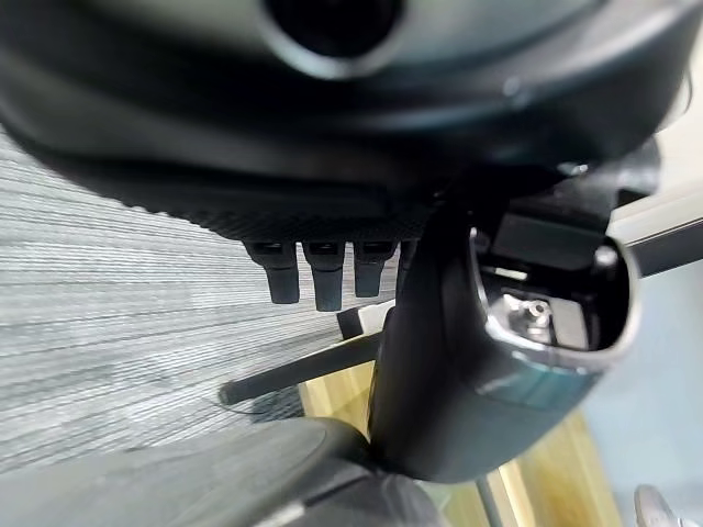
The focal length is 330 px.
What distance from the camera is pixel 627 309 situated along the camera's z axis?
0.181 ft

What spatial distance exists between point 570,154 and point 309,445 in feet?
0.428

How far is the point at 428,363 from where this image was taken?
0.213 feet

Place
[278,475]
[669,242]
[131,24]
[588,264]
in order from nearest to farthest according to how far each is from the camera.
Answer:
[131,24] < [588,264] < [278,475] < [669,242]

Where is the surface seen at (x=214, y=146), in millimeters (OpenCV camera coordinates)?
(-23, -19, 49)

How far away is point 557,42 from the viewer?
0.133 ft

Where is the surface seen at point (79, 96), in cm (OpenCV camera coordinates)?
(-3.6, -2.3, 4.2)

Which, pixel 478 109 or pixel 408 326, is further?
pixel 408 326

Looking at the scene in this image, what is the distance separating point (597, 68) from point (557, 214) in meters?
0.021

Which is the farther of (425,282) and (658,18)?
(425,282)

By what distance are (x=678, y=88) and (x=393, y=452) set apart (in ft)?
0.289

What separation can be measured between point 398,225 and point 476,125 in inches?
1.39

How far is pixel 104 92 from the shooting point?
4.2 centimetres

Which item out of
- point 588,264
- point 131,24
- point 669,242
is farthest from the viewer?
point 669,242

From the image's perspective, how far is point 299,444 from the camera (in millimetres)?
144

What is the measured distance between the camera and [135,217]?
0.383 metres

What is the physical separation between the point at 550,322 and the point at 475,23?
0.044m

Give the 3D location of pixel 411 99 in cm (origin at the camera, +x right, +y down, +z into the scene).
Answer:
(0.6, -2.4, 4.5)

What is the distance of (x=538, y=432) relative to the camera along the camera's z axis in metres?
0.062

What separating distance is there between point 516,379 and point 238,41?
0.060 meters

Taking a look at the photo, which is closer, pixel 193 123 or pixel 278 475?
pixel 193 123

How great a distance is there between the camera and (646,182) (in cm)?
5.8

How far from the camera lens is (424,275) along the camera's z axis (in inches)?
2.62
